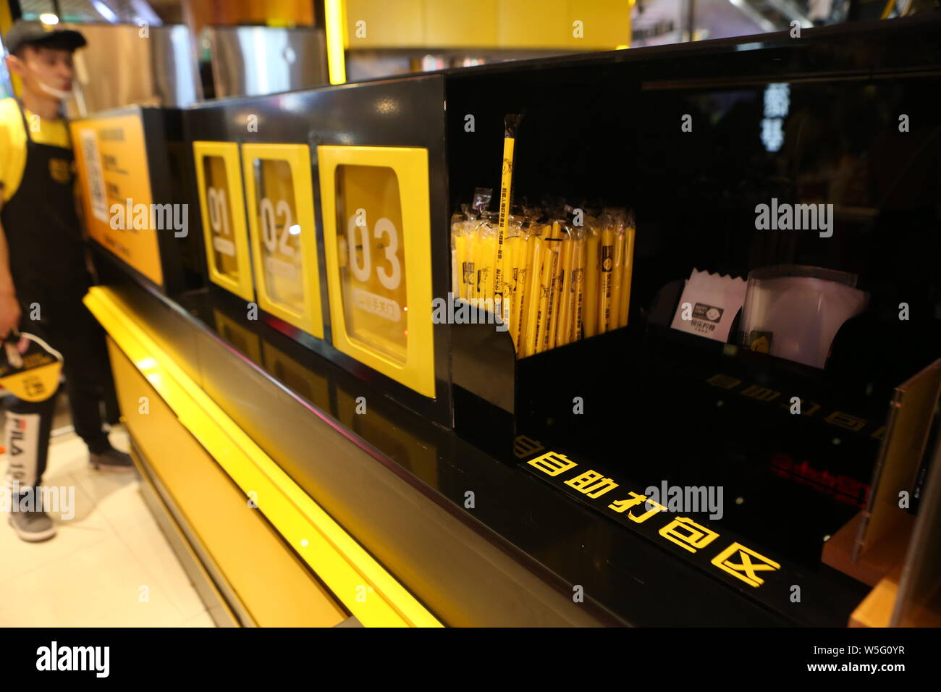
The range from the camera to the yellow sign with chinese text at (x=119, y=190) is 1.63 m.
